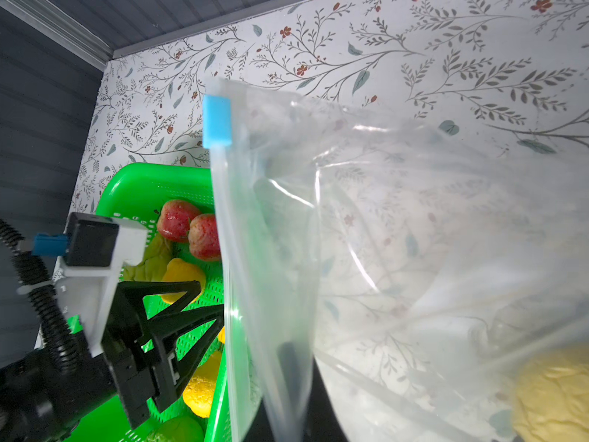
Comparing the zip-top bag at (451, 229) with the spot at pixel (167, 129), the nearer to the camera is the zip-top bag at (451, 229).
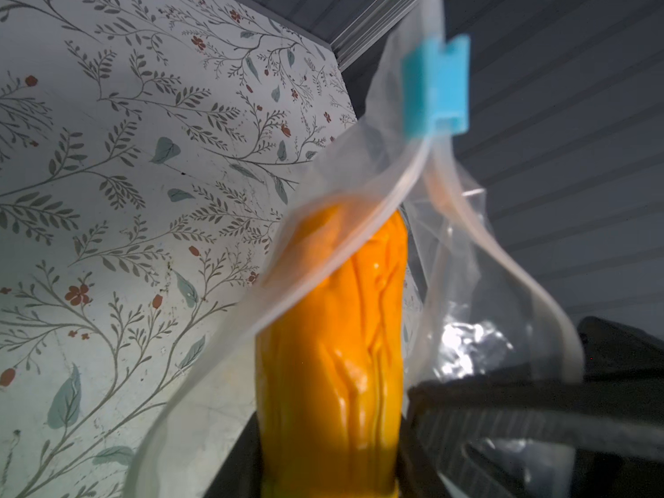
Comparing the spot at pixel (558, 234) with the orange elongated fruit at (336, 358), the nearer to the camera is the orange elongated fruit at (336, 358).
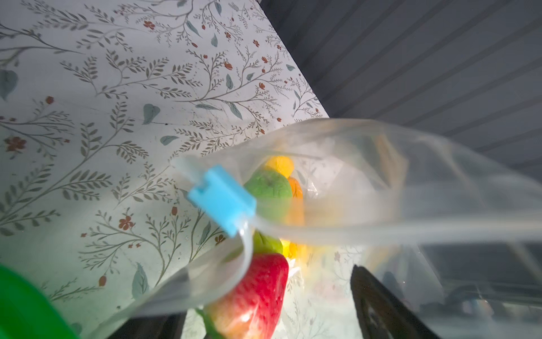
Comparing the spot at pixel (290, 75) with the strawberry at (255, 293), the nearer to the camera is the strawberry at (255, 293).
